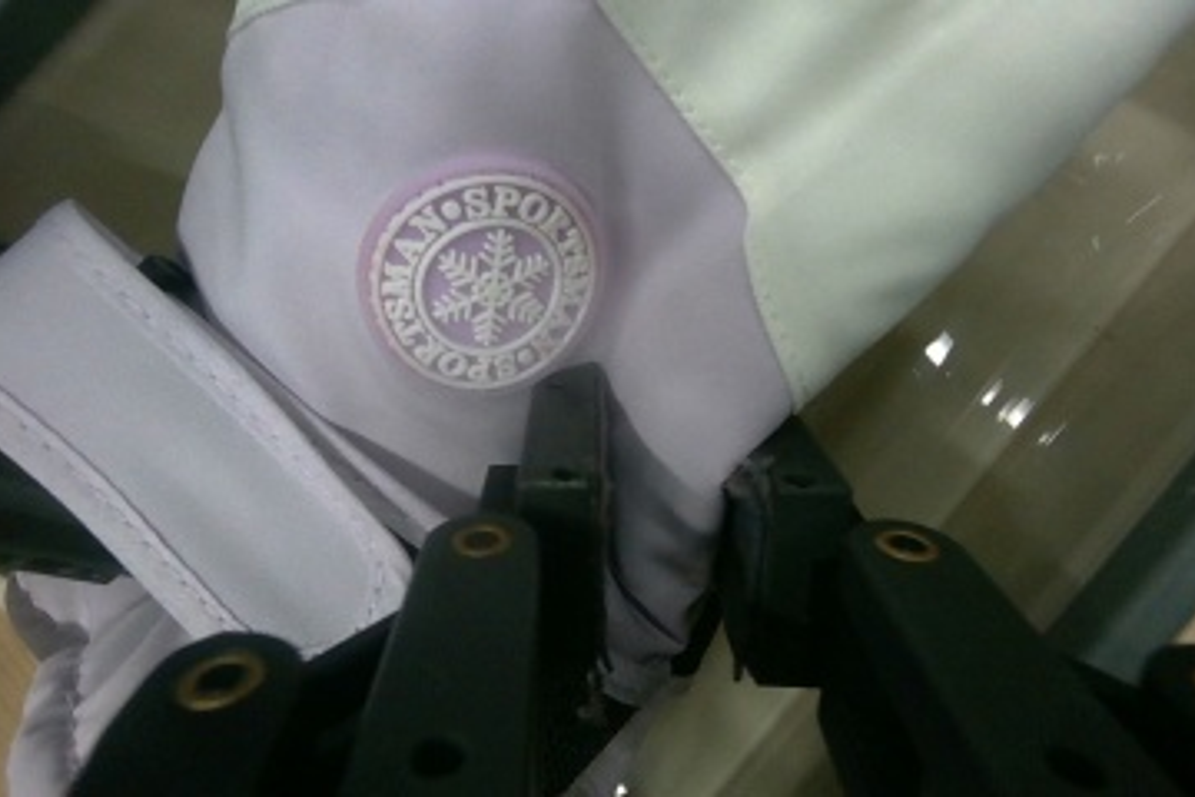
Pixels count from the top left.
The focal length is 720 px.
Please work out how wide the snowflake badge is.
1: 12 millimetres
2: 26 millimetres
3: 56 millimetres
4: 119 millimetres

2

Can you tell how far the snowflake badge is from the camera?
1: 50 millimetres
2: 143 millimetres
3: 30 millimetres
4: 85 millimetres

4

